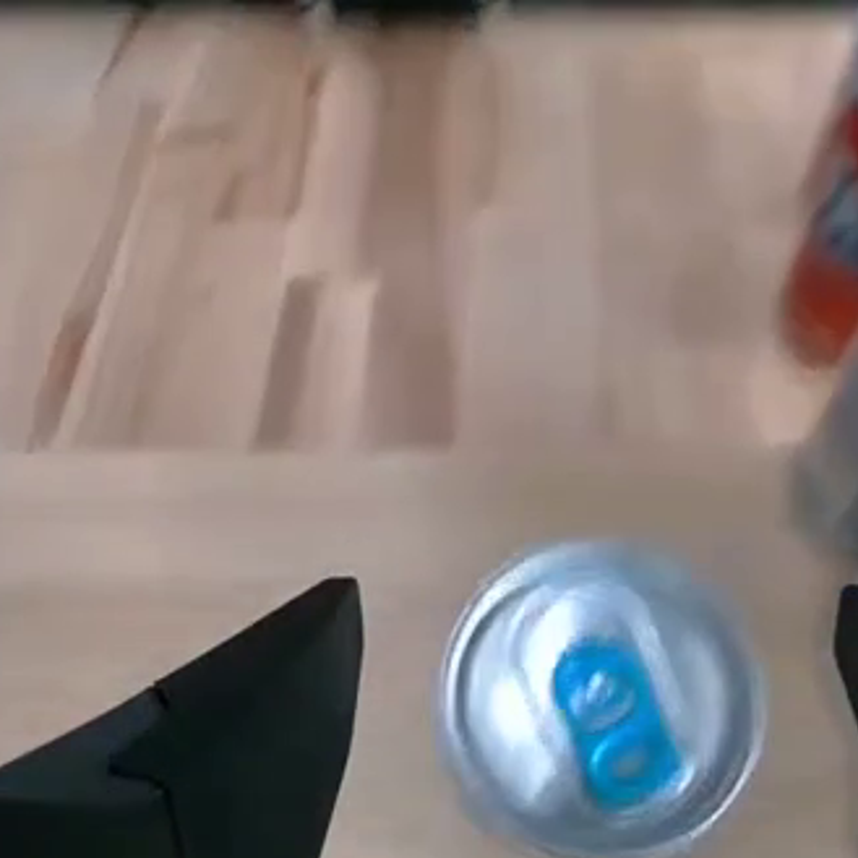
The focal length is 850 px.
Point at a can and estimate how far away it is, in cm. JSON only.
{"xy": [603, 708], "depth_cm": 26.5}
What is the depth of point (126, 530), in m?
0.30
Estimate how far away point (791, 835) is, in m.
0.25
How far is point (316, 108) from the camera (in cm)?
47.6
